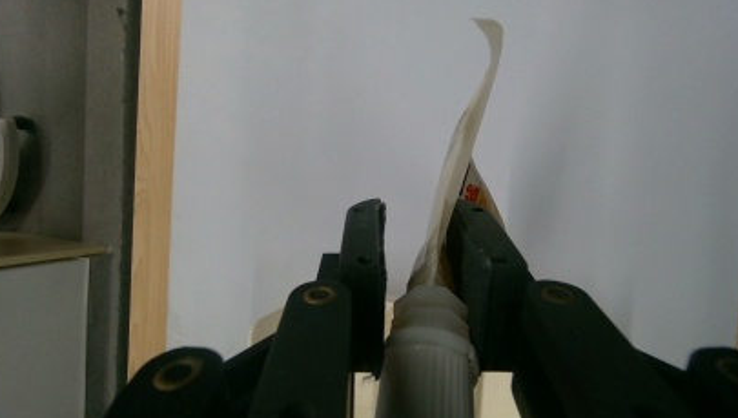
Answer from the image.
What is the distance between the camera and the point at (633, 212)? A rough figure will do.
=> about 268 mm
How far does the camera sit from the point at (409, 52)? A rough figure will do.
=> about 325 mm
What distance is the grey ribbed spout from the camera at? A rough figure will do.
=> about 74 mm
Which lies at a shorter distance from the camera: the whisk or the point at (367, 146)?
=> There isn't a whisk in this view.
